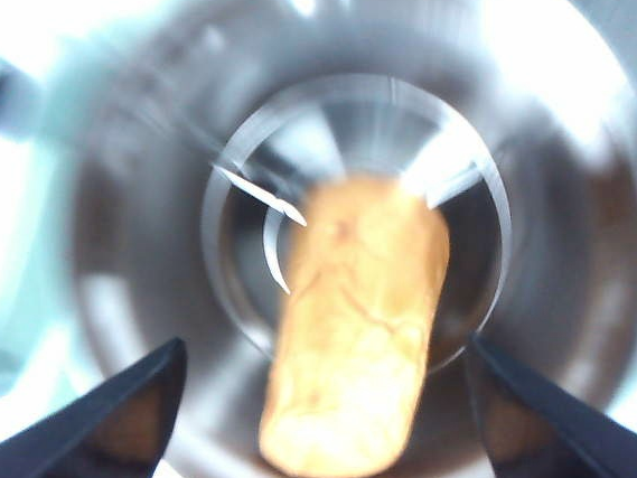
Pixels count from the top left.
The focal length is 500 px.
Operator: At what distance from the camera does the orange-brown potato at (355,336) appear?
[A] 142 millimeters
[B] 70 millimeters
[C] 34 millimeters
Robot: [A] 142 millimeters
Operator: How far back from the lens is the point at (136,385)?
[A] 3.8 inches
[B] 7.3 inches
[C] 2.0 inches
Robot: [A] 3.8 inches
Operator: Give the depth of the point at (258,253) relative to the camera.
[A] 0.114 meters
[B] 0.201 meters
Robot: [B] 0.201 meters
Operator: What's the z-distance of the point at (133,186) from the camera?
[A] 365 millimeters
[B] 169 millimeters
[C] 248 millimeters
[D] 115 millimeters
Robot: [B] 169 millimeters
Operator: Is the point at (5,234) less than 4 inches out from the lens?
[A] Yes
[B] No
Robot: [B] No
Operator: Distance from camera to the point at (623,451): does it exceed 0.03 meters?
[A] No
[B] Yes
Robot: [B] Yes
